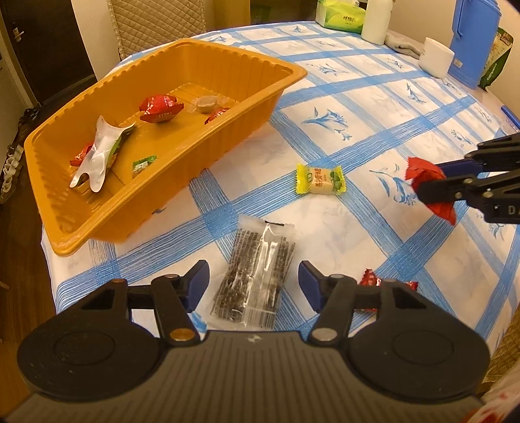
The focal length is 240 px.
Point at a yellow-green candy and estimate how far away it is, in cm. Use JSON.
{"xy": [320, 179], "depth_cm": 20.8}
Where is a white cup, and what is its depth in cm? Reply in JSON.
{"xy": [436, 60], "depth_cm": 36.6}
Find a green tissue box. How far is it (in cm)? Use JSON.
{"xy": [341, 16], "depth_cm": 48.4}
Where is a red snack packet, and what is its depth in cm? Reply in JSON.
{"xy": [426, 175], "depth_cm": 15.7}
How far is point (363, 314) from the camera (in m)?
0.155
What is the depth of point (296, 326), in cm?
15.4
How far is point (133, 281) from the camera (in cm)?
17.0
